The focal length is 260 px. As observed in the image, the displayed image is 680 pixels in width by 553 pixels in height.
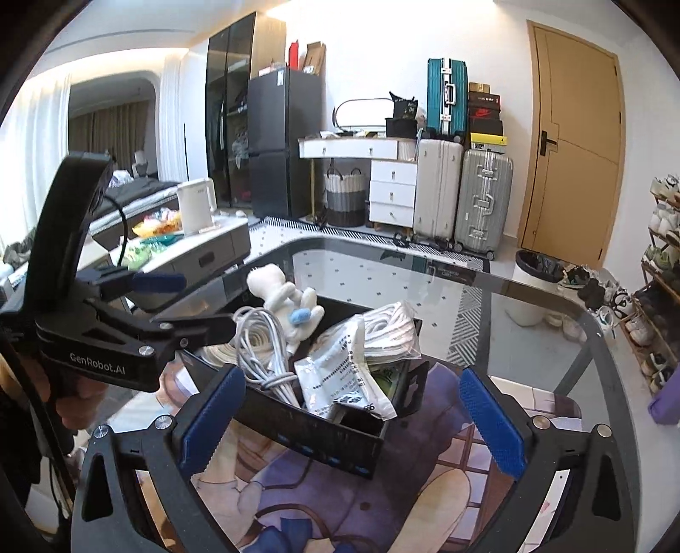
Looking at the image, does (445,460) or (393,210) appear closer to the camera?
(445,460)

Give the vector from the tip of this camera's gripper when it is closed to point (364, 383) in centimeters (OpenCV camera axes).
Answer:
(0.5, 1.2, 0.9)

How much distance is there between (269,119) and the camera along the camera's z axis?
1791 mm

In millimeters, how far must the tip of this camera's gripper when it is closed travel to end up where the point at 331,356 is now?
39

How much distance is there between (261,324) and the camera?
21.9 centimetres

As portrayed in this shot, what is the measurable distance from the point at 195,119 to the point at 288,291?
3.349 m

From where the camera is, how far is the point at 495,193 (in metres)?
1.388

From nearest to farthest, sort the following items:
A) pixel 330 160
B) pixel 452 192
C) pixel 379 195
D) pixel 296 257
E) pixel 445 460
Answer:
pixel 445 460 → pixel 296 257 → pixel 452 192 → pixel 379 195 → pixel 330 160

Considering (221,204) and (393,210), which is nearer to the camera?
(393,210)

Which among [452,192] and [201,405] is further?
[452,192]

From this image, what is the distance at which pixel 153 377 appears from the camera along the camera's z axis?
80 mm

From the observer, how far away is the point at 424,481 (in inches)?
6.07

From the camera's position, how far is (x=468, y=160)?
1387 mm

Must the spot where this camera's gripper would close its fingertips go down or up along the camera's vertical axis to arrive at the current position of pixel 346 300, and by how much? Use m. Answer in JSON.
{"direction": "up", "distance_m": 0.029}

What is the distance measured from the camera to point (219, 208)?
266.4 centimetres

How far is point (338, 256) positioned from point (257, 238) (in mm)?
1548

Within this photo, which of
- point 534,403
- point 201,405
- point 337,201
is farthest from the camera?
point 337,201

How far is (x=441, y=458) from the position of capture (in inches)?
6.72

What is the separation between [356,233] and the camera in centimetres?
194.3

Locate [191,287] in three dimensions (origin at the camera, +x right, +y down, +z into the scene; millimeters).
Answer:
(-597, -26, 830)

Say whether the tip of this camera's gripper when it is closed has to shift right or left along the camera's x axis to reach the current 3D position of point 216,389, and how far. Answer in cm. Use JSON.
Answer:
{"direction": "left", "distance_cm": 5.0}

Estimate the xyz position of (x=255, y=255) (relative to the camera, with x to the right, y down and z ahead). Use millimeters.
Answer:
(-625, -249, 1580)

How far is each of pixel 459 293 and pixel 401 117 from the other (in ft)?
5.329

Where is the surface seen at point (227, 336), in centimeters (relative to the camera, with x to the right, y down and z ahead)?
(-7.5, 2.5, 14.3)

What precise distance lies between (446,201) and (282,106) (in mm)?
1519

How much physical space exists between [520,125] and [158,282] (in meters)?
2.328

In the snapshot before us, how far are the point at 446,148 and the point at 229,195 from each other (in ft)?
7.571
